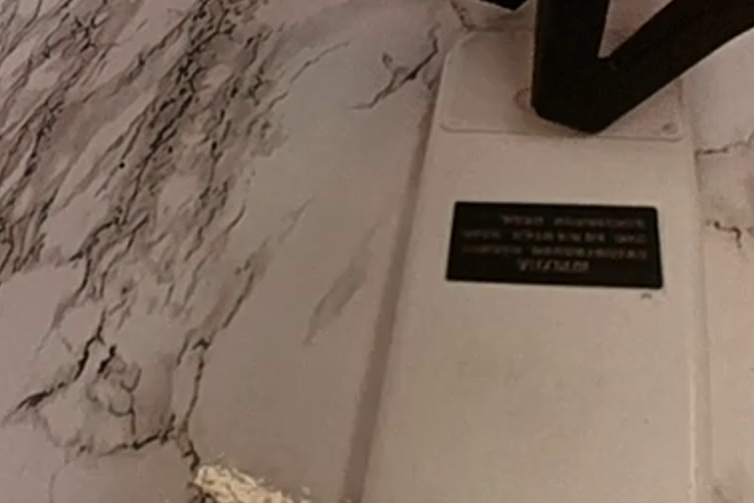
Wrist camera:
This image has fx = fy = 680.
Query: real length of the black label located at (553,242), in centimeters? Round it.
Result: 4 cm
Query: What is the distance between the camera and the black label located at (553,242), in centimeters? Round it.
Result: 11 cm
